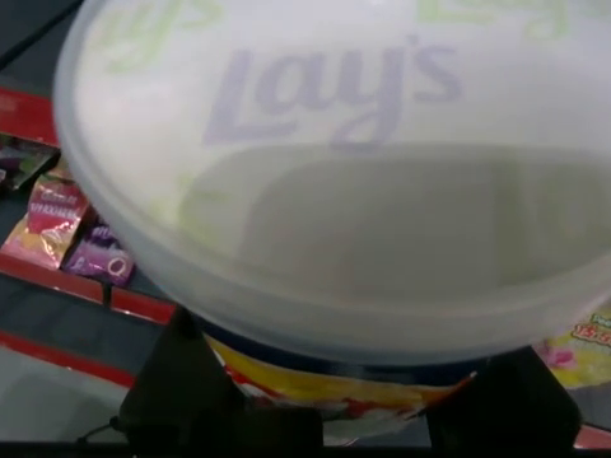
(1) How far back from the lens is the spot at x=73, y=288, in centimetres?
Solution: Approximately 70.8 centimetres
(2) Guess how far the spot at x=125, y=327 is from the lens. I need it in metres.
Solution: Approximately 1.033 metres
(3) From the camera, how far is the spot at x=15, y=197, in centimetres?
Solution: Approximately 76.9 centimetres
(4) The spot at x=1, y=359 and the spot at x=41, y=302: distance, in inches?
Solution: Approximately 6.4 inches
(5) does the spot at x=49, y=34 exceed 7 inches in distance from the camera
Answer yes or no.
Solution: Yes
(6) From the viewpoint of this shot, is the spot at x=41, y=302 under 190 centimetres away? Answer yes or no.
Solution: Yes
